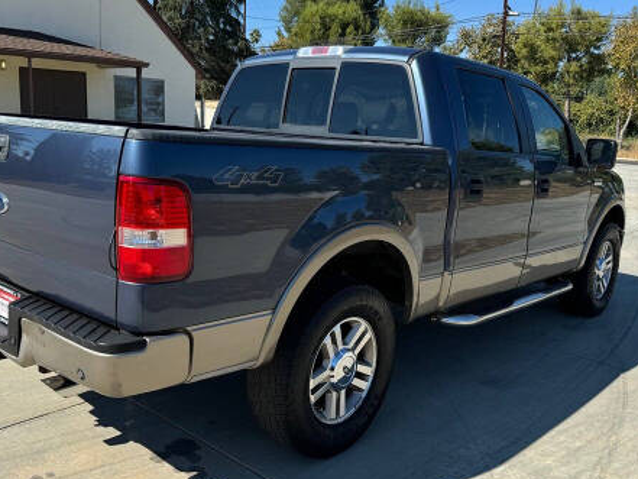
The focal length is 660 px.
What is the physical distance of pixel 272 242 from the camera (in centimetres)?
273

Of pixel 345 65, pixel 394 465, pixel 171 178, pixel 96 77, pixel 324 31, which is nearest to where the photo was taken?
pixel 171 178

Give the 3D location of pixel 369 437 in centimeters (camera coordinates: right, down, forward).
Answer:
(27, 106, 355)

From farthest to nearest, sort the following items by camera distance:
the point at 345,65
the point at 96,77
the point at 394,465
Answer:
the point at 96,77 > the point at 345,65 > the point at 394,465

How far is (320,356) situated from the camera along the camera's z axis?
10.6 ft

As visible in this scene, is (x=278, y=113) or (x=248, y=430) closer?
(x=248, y=430)

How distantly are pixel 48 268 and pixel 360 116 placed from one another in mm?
2159

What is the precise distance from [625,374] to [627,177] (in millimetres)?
20832

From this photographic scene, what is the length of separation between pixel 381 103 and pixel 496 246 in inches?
46.5

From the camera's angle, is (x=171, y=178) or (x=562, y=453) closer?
(x=171, y=178)

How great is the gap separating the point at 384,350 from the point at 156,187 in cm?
168

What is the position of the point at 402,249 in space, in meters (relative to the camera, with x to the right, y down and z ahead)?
(0.43, 0.05, 3.43)

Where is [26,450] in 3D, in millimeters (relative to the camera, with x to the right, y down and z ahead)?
(-1432, 1035, 3163)

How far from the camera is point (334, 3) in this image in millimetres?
60609

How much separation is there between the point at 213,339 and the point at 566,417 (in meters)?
2.40

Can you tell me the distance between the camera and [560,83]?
46.6 meters

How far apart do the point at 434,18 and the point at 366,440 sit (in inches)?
2266

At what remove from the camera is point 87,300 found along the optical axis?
8.42 feet

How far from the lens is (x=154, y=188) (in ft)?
7.64

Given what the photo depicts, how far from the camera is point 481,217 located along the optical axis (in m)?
4.04

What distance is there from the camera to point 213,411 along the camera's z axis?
12.2 ft

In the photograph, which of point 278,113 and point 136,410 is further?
point 278,113

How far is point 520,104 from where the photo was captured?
468 centimetres
